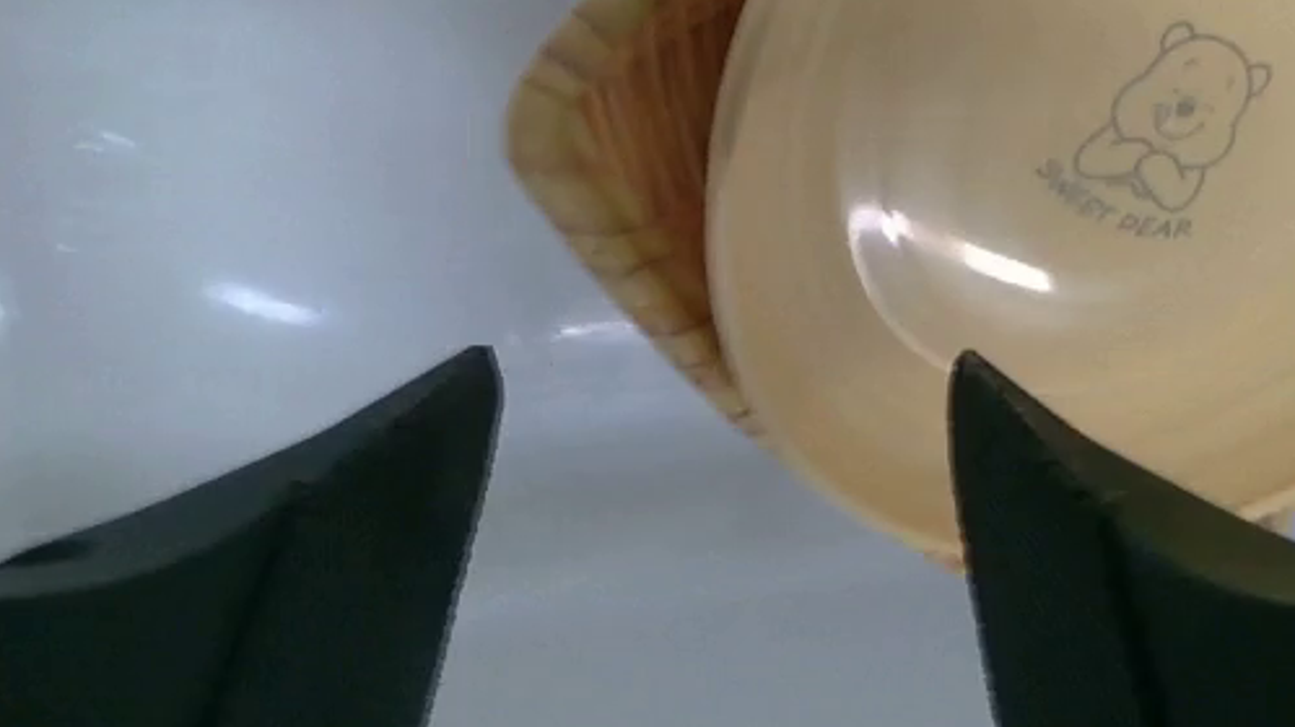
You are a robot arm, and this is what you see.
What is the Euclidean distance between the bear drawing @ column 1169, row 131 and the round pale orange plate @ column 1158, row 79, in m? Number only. 0.013
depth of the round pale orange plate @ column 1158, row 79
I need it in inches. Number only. 7.9
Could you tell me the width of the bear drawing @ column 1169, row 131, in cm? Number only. 3.4
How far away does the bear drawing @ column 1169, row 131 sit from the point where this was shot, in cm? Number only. 20.8
